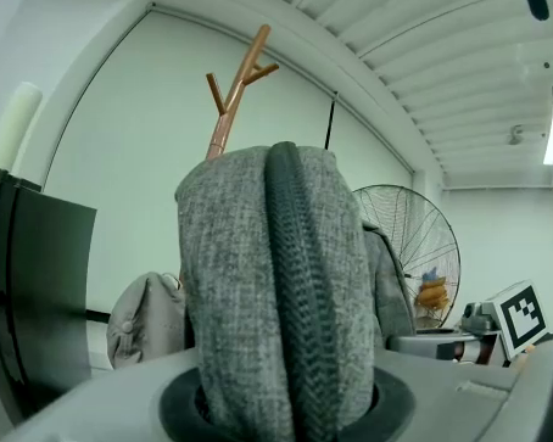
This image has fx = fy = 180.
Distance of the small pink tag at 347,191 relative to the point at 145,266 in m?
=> This photo doesn't show any small pink tag.
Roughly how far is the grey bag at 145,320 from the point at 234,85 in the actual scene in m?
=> 0.510 m
